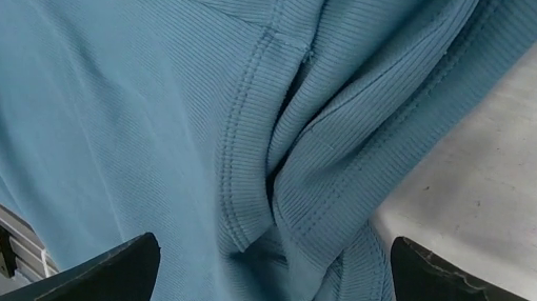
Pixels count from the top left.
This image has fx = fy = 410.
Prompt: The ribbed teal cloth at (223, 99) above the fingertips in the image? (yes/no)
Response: yes

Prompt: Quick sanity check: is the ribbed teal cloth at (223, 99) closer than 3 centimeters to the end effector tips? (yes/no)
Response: no

